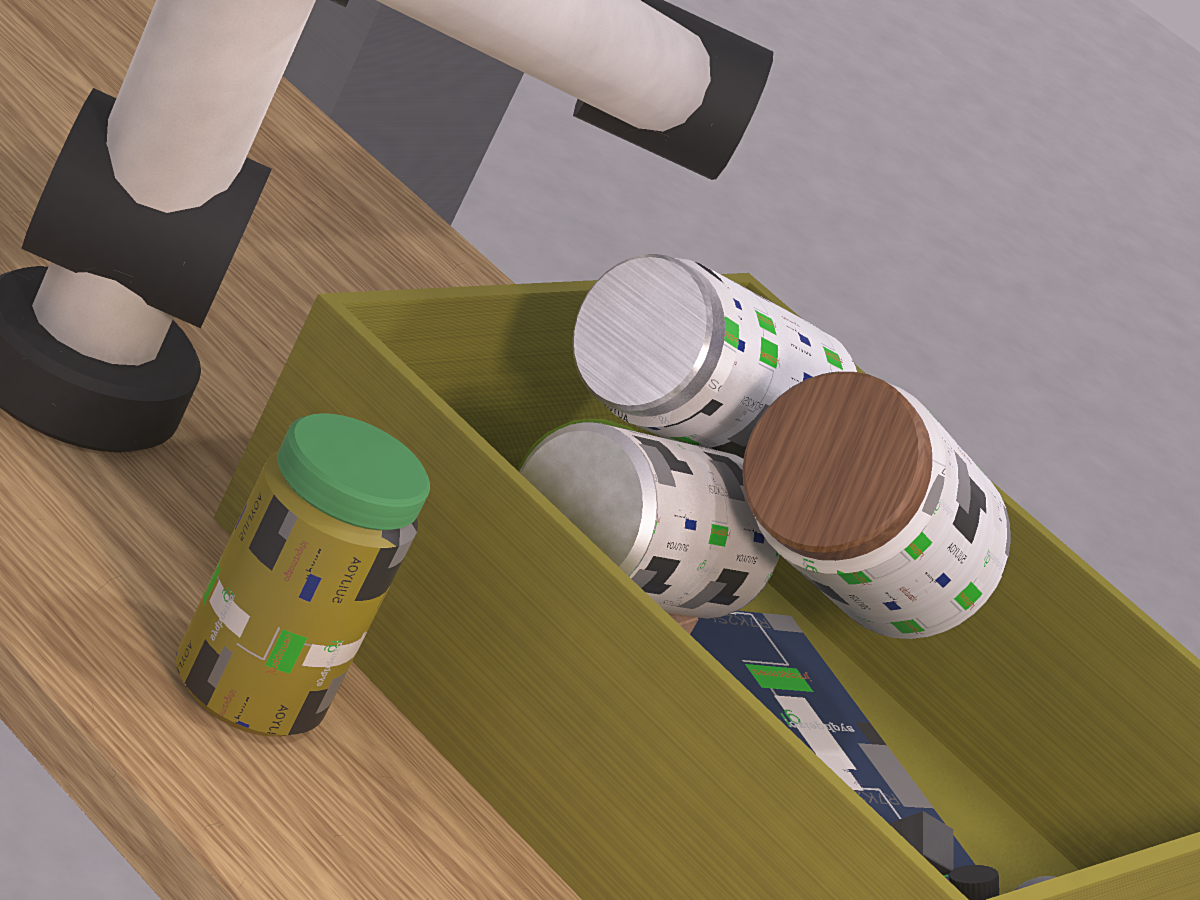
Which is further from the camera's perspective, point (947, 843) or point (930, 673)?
point (930, 673)

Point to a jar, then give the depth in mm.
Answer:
(693, 351), 1386 mm

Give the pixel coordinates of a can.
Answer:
[659,514]

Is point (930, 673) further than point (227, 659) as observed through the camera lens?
Yes

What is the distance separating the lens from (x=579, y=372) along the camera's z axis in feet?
4.639

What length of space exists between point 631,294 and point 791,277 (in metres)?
2.945

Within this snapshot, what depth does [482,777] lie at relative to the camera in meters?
1.347

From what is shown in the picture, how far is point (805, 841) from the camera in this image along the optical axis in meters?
1.242

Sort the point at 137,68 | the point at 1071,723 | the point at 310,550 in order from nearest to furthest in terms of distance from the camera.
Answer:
1. the point at 310,550
2. the point at 137,68
3. the point at 1071,723

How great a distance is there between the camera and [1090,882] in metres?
1.256

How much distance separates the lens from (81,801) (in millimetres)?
1270

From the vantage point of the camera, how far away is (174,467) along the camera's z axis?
1.462 m

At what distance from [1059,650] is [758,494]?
213 millimetres

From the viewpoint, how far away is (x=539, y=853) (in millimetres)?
1330

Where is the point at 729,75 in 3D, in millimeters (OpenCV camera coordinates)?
(70, -201, 1763)

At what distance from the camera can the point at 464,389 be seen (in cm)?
149.7

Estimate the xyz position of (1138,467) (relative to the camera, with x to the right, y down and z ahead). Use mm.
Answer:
(709, 23, 4315)

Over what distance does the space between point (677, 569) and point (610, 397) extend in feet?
0.276

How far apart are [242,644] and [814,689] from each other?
0.335 meters
